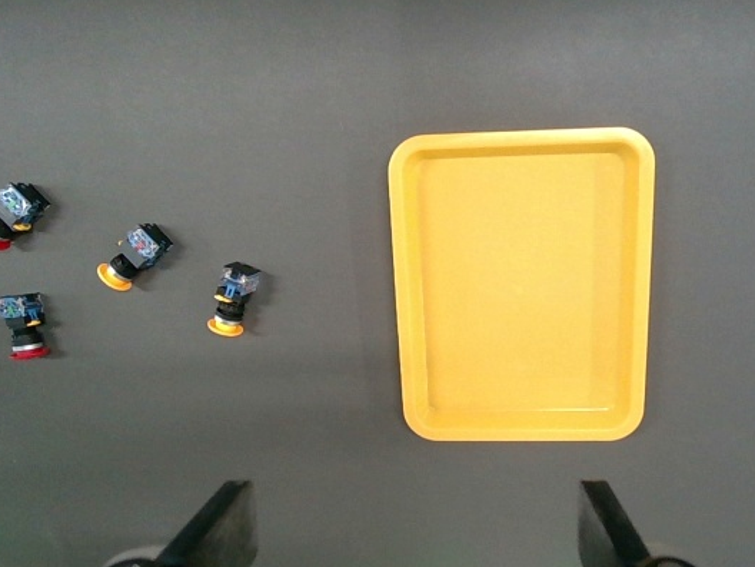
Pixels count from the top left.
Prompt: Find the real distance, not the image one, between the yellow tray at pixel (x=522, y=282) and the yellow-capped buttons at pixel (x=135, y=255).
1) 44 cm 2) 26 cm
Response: 1)

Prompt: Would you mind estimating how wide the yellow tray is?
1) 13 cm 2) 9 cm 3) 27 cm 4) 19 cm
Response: 3)

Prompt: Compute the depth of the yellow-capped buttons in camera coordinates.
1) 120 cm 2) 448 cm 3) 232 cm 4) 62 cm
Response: 4)

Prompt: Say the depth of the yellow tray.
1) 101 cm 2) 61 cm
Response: 2)

